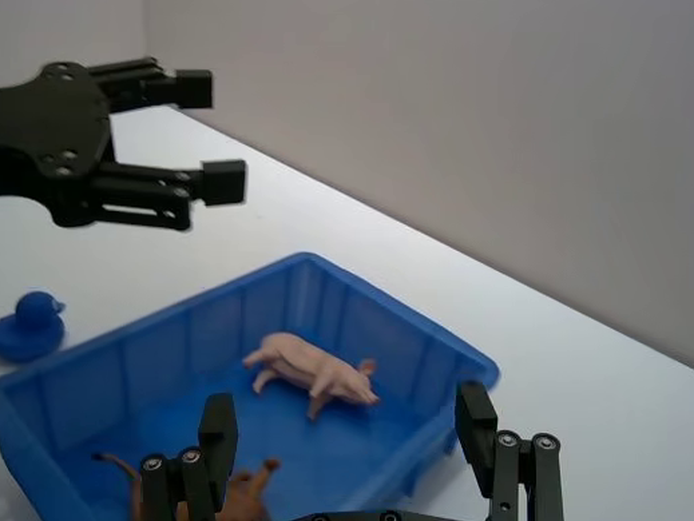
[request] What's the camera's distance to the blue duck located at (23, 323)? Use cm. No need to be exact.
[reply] 36 cm
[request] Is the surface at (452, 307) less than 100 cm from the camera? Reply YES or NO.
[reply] YES
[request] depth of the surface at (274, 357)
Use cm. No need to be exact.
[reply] 37 cm
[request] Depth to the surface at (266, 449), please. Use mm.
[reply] 336 mm
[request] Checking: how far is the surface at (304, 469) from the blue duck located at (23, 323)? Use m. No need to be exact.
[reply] 0.22 m
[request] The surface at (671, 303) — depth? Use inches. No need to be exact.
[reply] 19 in
